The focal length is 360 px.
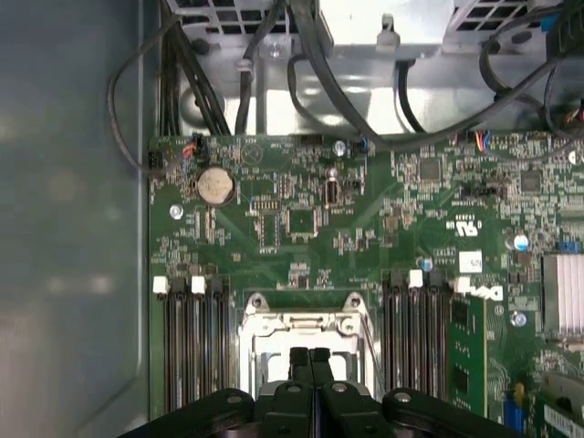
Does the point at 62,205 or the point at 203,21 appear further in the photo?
the point at 203,21

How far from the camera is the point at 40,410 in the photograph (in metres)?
0.123

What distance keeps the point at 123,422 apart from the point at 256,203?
0.132 meters

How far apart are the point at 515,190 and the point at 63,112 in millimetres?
228

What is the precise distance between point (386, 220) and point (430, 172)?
3.8cm

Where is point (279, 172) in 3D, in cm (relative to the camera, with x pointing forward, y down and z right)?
(20.9, -2.9, -0.6)

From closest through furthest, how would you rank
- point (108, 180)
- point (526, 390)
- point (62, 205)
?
point (62, 205)
point (108, 180)
point (526, 390)

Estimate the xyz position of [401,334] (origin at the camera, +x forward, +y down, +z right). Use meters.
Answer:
(0.203, 0.063, 0.063)

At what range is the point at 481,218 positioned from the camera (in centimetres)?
20.6

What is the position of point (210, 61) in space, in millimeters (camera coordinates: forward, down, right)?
(230, -103, -51)

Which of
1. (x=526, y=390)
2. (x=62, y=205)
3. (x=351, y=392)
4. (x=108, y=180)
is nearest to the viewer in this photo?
(x=351, y=392)

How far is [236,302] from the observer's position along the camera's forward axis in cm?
20.7

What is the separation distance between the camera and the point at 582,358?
202 millimetres

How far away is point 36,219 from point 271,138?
0.411ft

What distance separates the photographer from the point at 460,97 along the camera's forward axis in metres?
0.222

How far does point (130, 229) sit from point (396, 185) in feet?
0.489

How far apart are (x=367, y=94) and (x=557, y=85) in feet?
0.384

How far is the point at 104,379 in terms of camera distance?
16.5 centimetres

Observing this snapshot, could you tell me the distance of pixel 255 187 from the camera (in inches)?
8.22

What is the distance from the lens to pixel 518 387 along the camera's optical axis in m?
0.195

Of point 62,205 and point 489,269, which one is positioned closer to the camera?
point 62,205

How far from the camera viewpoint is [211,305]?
0.665ft

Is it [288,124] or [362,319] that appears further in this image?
[288,124]
